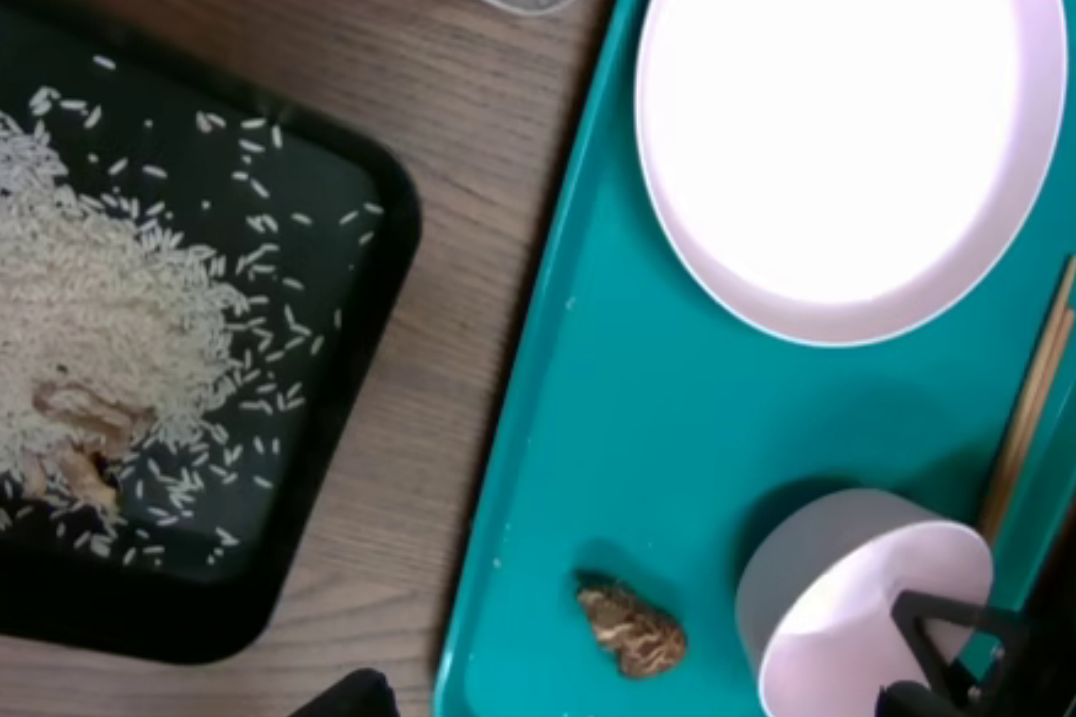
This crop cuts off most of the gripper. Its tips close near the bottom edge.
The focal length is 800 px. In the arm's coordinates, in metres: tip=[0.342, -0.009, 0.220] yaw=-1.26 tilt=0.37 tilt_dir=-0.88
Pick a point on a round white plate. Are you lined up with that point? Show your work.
Round white plate: pixel (851, 104)
Where the gripper would land: (433, 334)
Error right in the image ≈ 0.166 m
Error up in the image ≈ 0.085 m
Image right, in the arm's axes = (cos(yaw), sin(yaw)) = (cos(-1.26), sin(-1.26)) = (0.306, -0.952)
Image up, in the arm's axes = (-sin(yaw), cos(yaw)) = (0.952, 0.306)
Move = error right × image right + error up × image up = 0.166 × (0.306, -0.952) + 0.085 × (0.952, 0.306) = (0.132, -0.132) m
Target = tip + move = (0.342, -0.009) + (0.132, -0.132) = (0.474, -0.141) m
Distance to move = √(0.132² + (-0.132)²) = 0.187 m
Lined up (within 0.02 m)? 0.187 ≥ 0.02, so no
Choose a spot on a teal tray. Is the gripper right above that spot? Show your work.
Teal tray: pixel (681, 423)
Where the gripper would land: (433, 334)
Error right in the image ≈ 0.101 m
Error up in the image ≈ -0.044 m
Image right, in the arm's axes = (cos(yaw), sin(yaw)) = (cos(-1.26), sin(-1.26)) = (0.306, -0.952)
Image up, in the arm's axes = (-sin(yaw), cos(yaw)) = (0.952, 0.306)
Move = error right × image right + error up × image up = 0.101 × (0.306, -0.952) + (-0.044) × (0.952, 0.306) = (-0.011, -0.110) m
Target = tip + move = (0.342, -0.009) + (-0.011, -0.110) = (0.331, -0.119) m
Distance to move = √((-0.011)² + (-0.110)²) = 0.111 m
Lined up (within 0.02 m)? 0.111 ≥ 0.02, so no
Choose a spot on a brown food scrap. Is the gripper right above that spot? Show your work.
Brown food scrap: pixel (639, 632)
Where the gripper would land: (433, 334)
Error right in the image ≈ 0.074 m
Error up in the image ≈ -0.128 m
Image right, in the arm's axes = (cos(yaw), sin(yaw)) = (cos(-1.26), sin(-1.26)) = (0.306, -0.952)
Image up, in the arm's axes = (-sin(yaw), cos(yaw)) = (0.952, 0.306)
Move = error right × image right + error up × image up = 0.074 × (0.306, -0.952) + (-0.128) × (0.952, 0.306) = (-0.099, -0.110) m
Target = tip + move = (0.342, -0.009) + (-0.099, -0.110) = (0.243, -0.119) m
Distance to move = √((-0.099)² + (-0.110)²) = 0.148 m
Lined up (within 0.02 m)? 0.148 ≥ 0.02, so no
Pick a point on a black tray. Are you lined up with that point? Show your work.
Black tray: pixel (175, 610)
Where the gripper would land: (433, 334)
Error right in the image ≈ -0.099 m
Error up in the image ≈ -0.095 m
Image right, in the arm's axes = (cos(yaw), sin(yaw)) = (cos(-1.26), sin(-1.26)) = (0.306, -0.952)
Image up, in the arm's axes = (-sin(yaw), cos(yaw)) = (0.952, 0.306)
Move = error right × image right + error up × image up = -0.099 × (0.306, -0.952) + (-0.095) × (0.952, 0.306) = (-0.121, 0.065) m
Target = tip + move = (0.342, -0.009) + (-0.121, 0.065) = (0.221, 0.056) m
Distance to move = √((-0.121)² + 0.065²) = 0.137 m
Lined up (within 0.02 m)? 0.137 ≥ 0.02, so no
